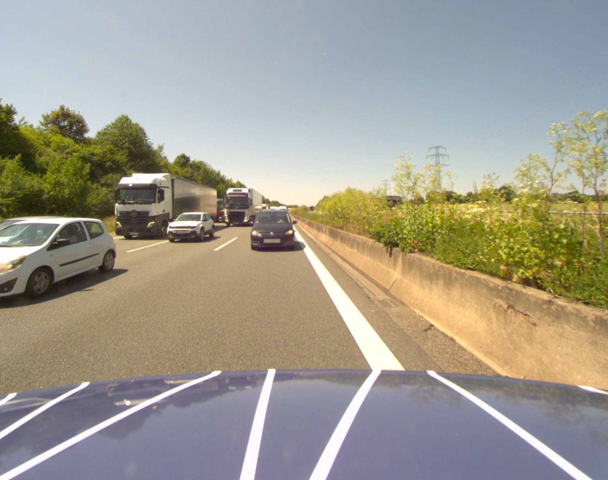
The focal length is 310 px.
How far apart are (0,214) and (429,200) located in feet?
86.0

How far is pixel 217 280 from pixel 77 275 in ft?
10.1

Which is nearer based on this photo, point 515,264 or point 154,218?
point 515,264

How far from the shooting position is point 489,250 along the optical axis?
3.62 m

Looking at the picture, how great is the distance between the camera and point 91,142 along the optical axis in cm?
3687

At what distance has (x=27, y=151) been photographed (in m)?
25.5

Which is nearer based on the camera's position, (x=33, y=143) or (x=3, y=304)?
(x=3, y=304)

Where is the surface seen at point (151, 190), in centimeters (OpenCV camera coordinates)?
(-870, -282, 1660)

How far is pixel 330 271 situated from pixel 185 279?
383 centimetres

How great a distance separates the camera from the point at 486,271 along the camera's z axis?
3.53m

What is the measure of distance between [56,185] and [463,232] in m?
29.2

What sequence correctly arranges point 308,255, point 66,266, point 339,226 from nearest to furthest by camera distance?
1. point 66,266
2. point 308,255
3. point 339,226

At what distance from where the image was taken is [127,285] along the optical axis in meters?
6.95

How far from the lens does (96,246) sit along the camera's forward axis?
23.5ft

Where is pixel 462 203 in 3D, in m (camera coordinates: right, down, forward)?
(2.65, -0.64, 5.56)

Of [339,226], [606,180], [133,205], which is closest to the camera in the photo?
[606,180]

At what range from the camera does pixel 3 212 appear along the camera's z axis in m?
19.0

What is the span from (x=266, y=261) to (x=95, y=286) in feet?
16.1

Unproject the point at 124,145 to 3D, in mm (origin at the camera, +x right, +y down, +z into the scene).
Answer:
(-24987, -13041, 39597)

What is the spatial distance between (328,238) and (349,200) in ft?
9.78

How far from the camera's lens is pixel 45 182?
23.8m

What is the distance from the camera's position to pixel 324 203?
17072 millimetres

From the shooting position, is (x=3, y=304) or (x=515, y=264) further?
(x=3, y=304)
